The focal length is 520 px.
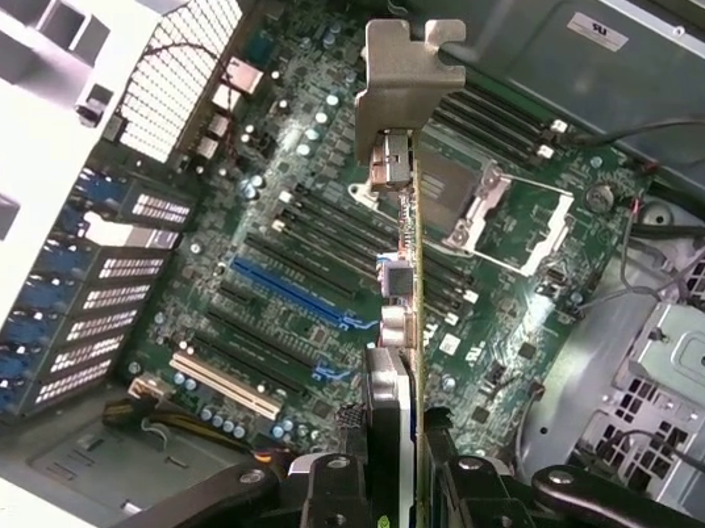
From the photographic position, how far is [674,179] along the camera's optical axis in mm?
374

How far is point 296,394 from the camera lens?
14.85 inches

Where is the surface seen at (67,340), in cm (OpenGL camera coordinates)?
(-16.0, -4.3, -29.1)

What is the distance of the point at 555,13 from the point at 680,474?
10.85 inches

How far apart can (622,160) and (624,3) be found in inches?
6.73

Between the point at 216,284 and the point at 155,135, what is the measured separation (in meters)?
0.115

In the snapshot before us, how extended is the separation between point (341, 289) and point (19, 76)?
297 millimetres

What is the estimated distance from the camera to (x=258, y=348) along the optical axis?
38.1 centimetres

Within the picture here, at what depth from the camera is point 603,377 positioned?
391mm

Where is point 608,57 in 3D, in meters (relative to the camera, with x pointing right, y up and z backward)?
(0.142, 0.115, -0.283)

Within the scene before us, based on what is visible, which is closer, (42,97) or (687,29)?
(687,29)

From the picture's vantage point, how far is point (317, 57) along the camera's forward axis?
1.242ft

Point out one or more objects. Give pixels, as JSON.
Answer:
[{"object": "gpu", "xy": [408, 331]}]

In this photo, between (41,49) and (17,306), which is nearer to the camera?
(17,306)

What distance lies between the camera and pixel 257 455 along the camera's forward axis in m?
0.364

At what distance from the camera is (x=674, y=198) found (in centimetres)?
38.9

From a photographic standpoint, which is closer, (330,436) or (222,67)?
(222,67)

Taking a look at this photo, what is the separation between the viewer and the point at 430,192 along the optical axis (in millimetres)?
376
